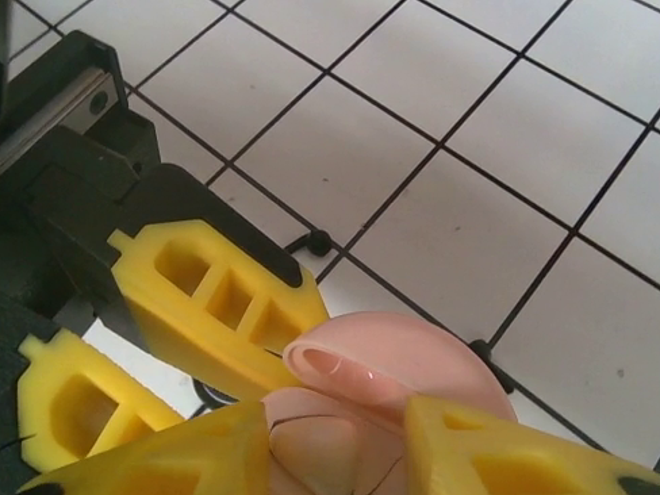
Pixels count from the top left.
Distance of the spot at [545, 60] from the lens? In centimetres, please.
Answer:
approximately 38.0 cm
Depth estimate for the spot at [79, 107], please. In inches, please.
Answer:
approximately 4.5 in
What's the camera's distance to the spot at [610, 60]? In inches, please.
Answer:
approximately 14.9 in
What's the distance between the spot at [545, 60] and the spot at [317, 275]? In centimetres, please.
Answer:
approximately 23.0 cm
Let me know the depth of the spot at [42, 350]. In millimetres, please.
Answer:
approximately 88 mm
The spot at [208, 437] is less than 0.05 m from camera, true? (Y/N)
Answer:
N
